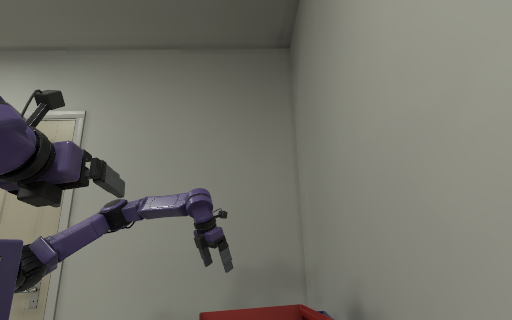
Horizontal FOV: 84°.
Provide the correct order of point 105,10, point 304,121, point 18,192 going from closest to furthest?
point 18,192 < point 304,121 < point 105,10

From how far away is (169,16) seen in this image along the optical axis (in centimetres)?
166.6

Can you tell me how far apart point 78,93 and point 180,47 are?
0.716 metres

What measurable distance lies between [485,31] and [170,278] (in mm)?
1611

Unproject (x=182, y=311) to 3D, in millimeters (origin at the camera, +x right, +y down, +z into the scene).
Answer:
(-384, 791, 1500)

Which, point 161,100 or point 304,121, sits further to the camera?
point 161,100

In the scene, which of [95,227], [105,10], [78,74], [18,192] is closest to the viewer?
[18,192]

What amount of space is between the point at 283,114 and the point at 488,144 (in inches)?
59.00

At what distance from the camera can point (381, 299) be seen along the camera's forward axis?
2.171 ft

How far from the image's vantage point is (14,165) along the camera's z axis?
31.2 cm

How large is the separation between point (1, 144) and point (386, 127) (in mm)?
635

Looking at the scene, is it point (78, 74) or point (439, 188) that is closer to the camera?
point (439, 188)

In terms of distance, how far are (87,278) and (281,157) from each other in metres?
1.257

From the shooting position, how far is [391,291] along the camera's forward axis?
0.614 metres

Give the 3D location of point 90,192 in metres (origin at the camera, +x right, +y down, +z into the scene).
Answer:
(-0.958, 0.188, 1.664)

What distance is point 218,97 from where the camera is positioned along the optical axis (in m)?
1.853

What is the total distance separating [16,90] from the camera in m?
1.837

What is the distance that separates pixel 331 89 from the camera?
102.0cm

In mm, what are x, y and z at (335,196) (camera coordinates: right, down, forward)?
(276, 127, 998)

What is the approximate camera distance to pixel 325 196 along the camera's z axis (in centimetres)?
112.8

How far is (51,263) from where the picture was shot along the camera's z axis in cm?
82.7

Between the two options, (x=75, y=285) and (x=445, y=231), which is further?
(x=75, y=285)

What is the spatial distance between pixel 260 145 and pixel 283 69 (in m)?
0.561
